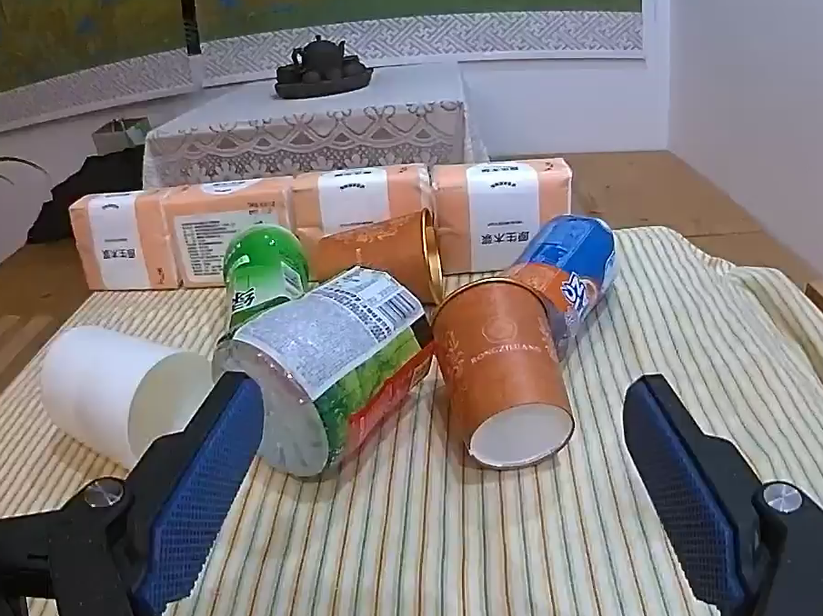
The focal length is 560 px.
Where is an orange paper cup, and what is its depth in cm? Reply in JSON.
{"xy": [491, 331], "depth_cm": 28.3}
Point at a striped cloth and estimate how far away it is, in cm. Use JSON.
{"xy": [410, 606], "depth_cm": 19.8}
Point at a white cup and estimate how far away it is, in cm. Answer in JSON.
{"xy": [112, 388], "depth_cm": 23.4}
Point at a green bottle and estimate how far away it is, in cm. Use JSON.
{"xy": [264, 270], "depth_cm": 36.7}
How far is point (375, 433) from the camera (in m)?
0.299
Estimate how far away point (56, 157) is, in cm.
183.5
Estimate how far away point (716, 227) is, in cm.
125.6
